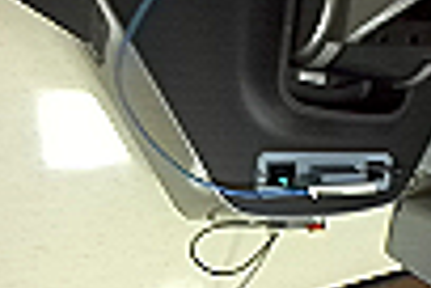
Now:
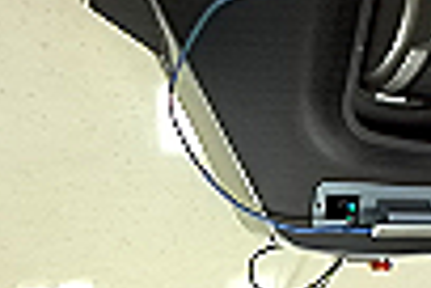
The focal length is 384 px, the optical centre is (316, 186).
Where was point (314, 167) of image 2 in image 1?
[254, 137]
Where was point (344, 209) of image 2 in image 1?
[283, 176]
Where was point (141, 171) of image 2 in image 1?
[56, 171]
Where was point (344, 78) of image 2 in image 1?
[277, 55]
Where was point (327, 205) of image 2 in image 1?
[268, 172]
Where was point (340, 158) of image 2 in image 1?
[276, 129]
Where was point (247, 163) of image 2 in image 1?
[195, 137]
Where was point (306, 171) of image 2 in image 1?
[247, 142]
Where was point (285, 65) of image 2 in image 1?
[222, 46]
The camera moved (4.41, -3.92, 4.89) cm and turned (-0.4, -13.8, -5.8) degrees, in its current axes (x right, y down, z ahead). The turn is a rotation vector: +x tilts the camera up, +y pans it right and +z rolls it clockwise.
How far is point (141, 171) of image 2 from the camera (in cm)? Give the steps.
Same point in image 1: (56, 171)
Lens distortion: small
Corrected for the turn = (56, 171) rotated by (0.4, 13.8, 5.8) degrees = (176, 151)
Parallax in x = 176 − 141 = 35 px
Pixels from centre = 176 − 316 = -140 px
Depth = (focal length × move right − pixels from centre × move ahead) ÷ parallax = (384 × 4.41 − (-140) × 4.89) ÷ 35 = (1693.44 − (-684.6)) ÷ 35 = 2378.04 ÷ 35 = 67.9 cm
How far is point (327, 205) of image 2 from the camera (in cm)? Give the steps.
Same point in image 1: (268, 172)
Lens distortion: small
Corrected for the turn = (268, 172) rotated by (0.4, 13.8, 5.8) degrees = (363, 169)
Parallax in x = 363 − 327 = 36 px
Pixels from centre = 363 − 316 = 47 px
Depth = (focal length × move right − pixels from centre × move ahead) ÷ parallax = (384 × 4.41 − 47 × 4.89) ÷ 36 = (1693.44 − 229.83) ÷ 36 = 1463.61 ÷ 36 = 40.7 cm
